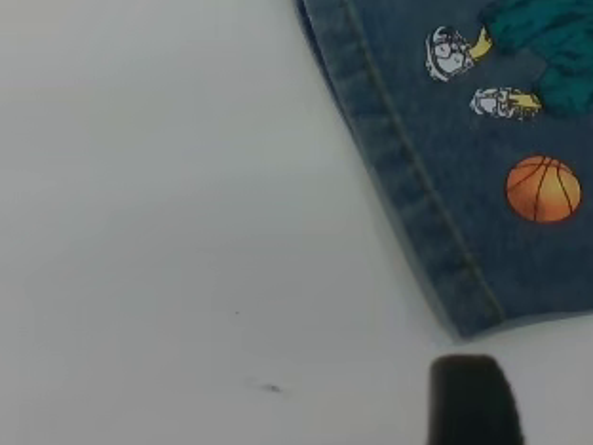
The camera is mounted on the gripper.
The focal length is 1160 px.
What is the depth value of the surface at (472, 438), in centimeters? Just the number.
10.6
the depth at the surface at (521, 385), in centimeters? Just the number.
33.9
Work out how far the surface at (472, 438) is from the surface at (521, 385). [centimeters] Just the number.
23.9
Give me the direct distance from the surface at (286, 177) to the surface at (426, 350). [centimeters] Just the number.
7.6
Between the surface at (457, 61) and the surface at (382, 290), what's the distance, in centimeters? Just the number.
8.8
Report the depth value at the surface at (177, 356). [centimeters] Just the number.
35.5
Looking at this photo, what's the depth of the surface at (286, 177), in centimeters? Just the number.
38.2
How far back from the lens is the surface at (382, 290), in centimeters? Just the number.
35.8
